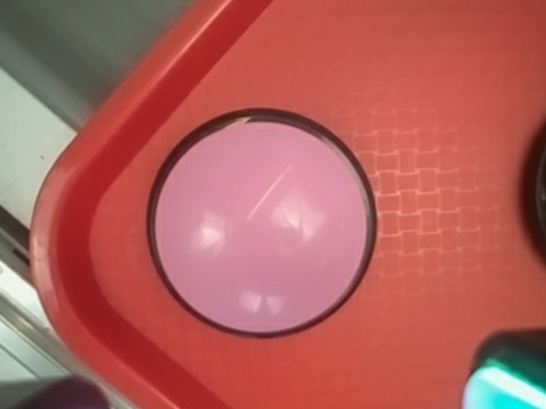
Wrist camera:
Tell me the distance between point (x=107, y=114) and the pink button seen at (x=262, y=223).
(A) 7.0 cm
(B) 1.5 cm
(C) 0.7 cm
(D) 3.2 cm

A

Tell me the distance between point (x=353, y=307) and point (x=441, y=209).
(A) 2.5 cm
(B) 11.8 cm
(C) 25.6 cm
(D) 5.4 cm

D

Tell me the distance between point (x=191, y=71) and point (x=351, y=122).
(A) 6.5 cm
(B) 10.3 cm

A

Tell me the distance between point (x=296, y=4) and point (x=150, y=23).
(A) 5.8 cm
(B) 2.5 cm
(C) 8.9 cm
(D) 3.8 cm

A

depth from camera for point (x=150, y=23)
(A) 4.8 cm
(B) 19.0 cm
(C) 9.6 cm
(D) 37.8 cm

B

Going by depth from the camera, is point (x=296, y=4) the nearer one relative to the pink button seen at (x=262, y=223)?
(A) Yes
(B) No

B

